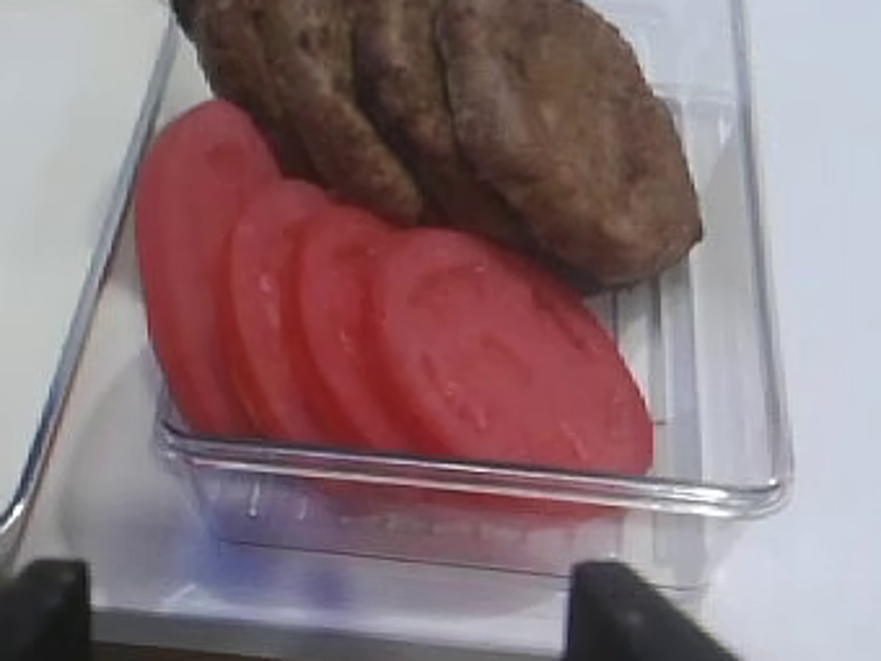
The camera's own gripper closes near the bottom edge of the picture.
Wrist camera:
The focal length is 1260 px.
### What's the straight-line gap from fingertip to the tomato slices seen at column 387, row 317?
6 inches

